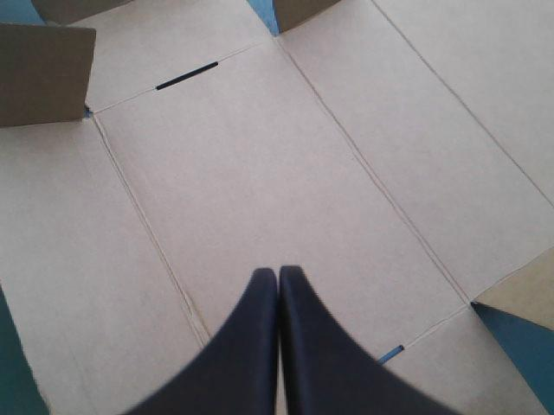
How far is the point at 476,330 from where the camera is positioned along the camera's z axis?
0.313m

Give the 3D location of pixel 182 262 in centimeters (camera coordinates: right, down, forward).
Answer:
(-6.8, 5.7, 32.0)

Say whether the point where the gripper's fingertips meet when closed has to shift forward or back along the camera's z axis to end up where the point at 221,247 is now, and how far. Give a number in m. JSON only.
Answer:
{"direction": "forward", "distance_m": 0.205}

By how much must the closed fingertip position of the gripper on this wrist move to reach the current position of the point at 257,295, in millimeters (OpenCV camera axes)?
(-5, -6, -22)

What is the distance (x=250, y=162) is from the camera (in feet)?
1.151

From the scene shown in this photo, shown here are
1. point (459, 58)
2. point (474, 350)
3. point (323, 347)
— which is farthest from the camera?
point (459, 58)

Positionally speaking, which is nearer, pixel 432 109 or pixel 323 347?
pixel 323 347

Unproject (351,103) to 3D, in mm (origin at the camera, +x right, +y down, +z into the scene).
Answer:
(69, -73, 376)

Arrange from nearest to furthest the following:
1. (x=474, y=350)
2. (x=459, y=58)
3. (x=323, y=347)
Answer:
(x=323, y=347), (x=474, y=350), (x=459, y=58)

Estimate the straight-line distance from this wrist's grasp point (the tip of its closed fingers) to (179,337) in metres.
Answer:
0.207

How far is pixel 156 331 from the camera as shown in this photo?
302 mm

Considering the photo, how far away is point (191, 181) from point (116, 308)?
10.8cm

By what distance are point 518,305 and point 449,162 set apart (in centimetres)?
12.0

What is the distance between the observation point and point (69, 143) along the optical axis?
0.352 metres

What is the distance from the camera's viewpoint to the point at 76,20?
0.413m

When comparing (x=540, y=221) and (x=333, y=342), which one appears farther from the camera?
(x=540, y=221)

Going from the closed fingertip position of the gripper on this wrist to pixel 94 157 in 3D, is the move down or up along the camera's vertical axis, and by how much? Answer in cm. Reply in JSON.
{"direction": "up", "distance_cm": 5.4}

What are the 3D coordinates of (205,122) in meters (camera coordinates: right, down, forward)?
(-0.058, -0.054, 0.362)

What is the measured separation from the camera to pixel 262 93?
37.5 cm

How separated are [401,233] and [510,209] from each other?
0.305 feet

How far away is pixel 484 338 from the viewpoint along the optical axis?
311 mm

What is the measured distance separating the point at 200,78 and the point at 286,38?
9.1cm

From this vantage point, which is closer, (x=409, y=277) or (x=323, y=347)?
(x=323, y=347)

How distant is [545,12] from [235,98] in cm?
32.3

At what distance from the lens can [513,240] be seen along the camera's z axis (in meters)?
0.338

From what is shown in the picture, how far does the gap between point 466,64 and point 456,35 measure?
0.032 metres

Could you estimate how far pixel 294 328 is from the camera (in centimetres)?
8.4
